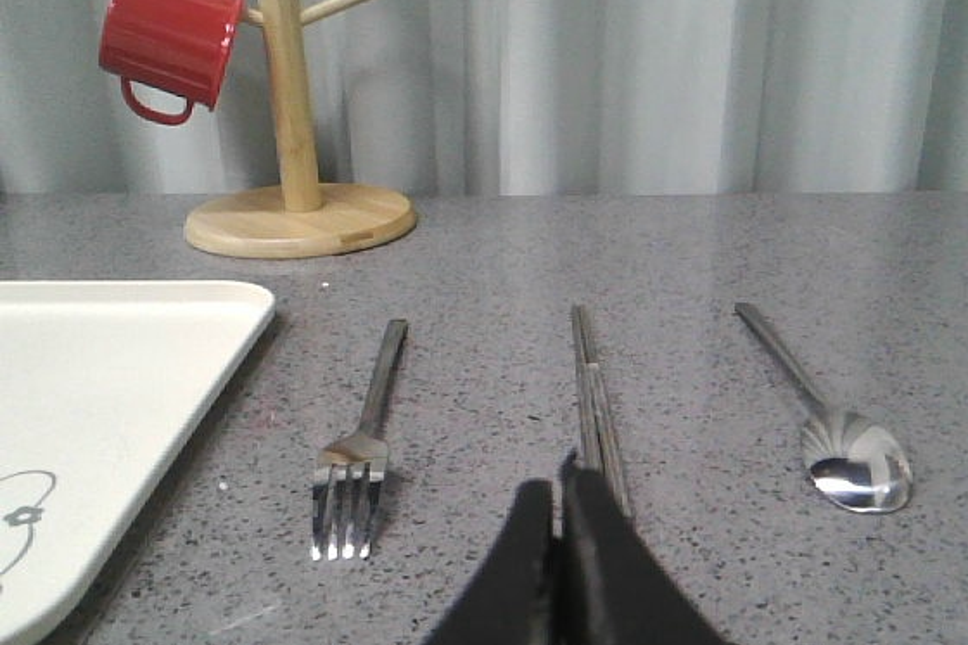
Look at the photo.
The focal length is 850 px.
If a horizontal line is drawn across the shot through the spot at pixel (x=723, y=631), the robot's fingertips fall above it.
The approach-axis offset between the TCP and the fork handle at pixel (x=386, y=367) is 25 cm.
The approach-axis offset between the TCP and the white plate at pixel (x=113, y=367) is 25 cm.
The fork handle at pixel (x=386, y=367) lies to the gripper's left.
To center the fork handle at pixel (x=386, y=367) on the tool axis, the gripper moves 8 cm left and 9 cm down.
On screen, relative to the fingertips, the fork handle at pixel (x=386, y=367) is higher.
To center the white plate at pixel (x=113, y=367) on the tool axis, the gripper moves 20 cm left and 9 cm down.
